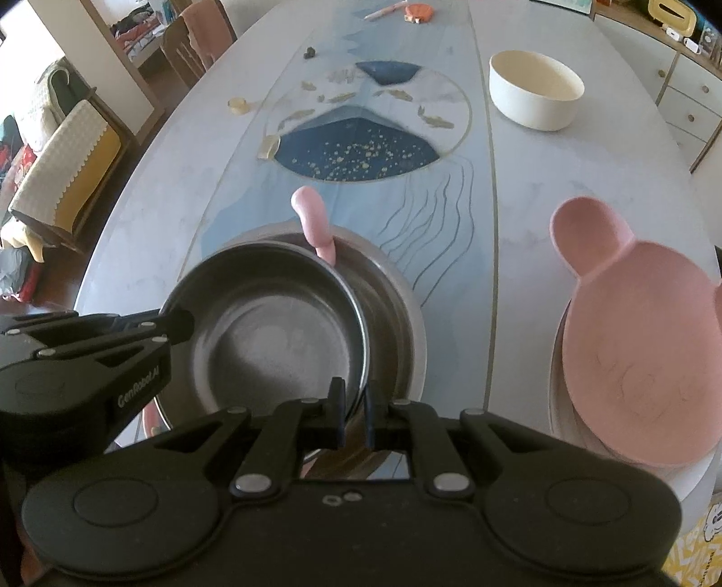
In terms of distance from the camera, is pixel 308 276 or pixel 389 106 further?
pixel 389 106

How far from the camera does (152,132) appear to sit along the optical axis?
1.719 metres

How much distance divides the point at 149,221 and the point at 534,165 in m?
0.436

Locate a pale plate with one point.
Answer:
[568, 433]

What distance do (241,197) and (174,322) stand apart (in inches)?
8.10

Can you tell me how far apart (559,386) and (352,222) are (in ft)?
0.692

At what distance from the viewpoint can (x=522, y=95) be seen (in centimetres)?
25.2

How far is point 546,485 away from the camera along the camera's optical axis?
5.0 cm

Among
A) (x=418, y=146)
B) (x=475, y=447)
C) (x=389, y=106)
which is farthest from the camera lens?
(x=389, y=106)

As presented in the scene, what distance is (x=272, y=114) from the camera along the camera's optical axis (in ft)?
1.212

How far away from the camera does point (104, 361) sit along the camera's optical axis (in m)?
0.092

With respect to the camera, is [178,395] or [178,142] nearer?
[178,395]

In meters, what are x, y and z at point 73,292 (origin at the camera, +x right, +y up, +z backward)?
(-1.504, 0.084, -1.334)

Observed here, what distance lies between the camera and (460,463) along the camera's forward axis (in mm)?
63

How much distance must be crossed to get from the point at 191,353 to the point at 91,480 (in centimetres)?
13.8

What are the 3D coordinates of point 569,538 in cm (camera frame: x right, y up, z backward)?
(3.4, -3.7, -3.6)

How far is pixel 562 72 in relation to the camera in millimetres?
259

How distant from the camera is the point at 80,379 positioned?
2.93 inches
